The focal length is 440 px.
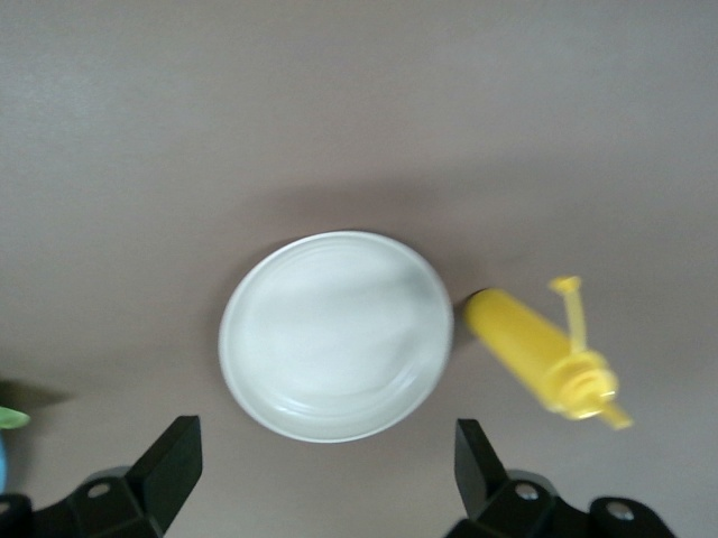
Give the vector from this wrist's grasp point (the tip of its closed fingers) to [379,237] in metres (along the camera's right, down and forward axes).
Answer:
(0.026, -0.088, 0.194)

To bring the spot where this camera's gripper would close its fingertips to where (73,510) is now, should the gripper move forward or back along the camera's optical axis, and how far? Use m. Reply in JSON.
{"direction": "back", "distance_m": 0.064}

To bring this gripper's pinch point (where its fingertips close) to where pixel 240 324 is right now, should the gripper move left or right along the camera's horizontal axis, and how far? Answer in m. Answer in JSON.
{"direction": "left", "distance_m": 0.089}

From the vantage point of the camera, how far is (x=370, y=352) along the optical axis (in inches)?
15.87

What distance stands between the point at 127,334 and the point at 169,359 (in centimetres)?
4.0

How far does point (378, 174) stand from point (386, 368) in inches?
7.05

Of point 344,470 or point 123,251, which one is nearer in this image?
point 123,251

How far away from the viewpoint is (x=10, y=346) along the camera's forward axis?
13.45 inches

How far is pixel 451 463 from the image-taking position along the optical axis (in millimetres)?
469

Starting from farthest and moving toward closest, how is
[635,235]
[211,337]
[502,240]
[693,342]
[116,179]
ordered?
1. [693,342]
2. [635,235]
3. [502,240]
4. [211,337]
5. [116,179]

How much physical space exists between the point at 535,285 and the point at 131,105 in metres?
0.381

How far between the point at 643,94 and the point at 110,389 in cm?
54.2

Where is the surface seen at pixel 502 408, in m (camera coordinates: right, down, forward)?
(0.150, 0.147, 0.461)

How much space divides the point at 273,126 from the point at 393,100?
98 millimetres

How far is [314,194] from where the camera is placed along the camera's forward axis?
0.358 m

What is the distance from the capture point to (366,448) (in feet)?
1.444

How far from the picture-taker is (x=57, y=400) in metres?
0.361

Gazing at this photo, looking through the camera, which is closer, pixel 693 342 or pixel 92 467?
pixel 92 467

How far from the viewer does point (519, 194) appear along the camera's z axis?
396 millimetres

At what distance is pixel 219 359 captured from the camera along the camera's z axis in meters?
0.381

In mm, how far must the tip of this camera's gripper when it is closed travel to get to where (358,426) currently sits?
260

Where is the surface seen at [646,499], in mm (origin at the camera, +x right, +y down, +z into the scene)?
(366, 294, 552)

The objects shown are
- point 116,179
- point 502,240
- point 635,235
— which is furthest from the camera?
point 635,235

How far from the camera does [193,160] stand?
0.332m

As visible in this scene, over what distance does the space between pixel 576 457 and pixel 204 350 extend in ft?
1.428

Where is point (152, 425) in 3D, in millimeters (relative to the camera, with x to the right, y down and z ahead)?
(-187, 138, 385)

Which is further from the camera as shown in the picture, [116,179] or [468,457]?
[116,179]
